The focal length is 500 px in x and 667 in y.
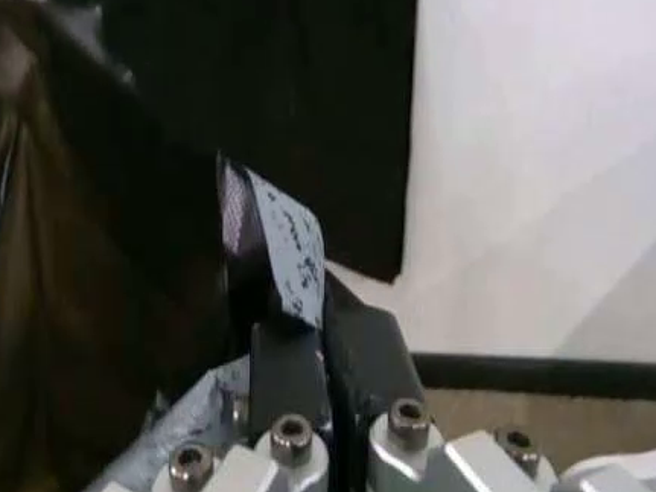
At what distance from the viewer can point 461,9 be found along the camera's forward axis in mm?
431

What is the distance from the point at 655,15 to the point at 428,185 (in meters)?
0.198

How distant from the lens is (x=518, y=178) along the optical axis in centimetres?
51.6

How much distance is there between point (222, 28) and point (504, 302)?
0.396 meters

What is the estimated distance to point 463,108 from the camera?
478 millimetres

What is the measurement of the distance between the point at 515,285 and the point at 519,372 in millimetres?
123

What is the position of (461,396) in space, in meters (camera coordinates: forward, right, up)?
(0.682, 0.177, -0.152)

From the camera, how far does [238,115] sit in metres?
0.449

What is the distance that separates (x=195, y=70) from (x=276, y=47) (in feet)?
0.240

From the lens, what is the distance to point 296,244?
12.2cm

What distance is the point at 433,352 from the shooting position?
26.05 inches

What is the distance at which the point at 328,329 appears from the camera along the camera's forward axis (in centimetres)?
11.8

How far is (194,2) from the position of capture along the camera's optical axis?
398 mm

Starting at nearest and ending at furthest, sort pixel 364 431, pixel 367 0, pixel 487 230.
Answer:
pixel 364 431
pixel 367 0
pixel 487 230

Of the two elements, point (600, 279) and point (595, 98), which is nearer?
point (595, 98)

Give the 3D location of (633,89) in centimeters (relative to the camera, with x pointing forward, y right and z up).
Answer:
(46.2, 25.5, 9.8)

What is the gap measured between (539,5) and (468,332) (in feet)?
1.009

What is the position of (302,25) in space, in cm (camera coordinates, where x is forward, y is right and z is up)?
(40.0, -2.2, 13.0)

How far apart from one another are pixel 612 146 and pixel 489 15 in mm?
158

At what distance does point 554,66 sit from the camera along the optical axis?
17.88 inches

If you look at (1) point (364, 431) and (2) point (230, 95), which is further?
(2) point (230, 95)

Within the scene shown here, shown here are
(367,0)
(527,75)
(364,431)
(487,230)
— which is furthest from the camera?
(487,230)

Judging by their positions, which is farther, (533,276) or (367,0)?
(533,276)
